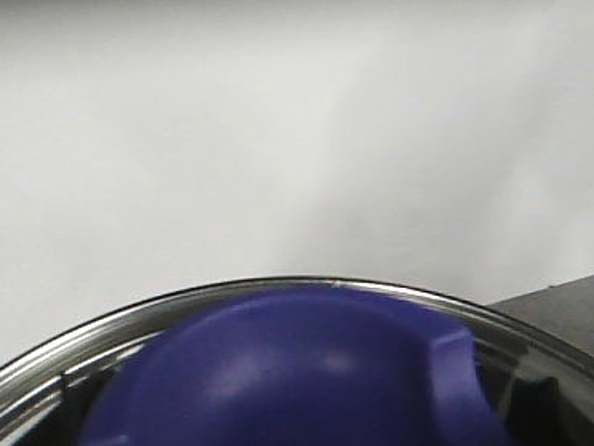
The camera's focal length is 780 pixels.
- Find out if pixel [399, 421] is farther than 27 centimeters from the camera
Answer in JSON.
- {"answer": false}
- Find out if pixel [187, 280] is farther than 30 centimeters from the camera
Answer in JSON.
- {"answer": true}
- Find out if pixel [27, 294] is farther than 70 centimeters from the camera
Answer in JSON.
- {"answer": false}
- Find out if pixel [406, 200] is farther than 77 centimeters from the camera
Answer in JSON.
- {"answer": false}
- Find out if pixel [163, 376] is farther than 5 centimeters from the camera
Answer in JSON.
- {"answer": true}
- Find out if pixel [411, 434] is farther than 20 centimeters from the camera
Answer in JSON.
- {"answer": false}
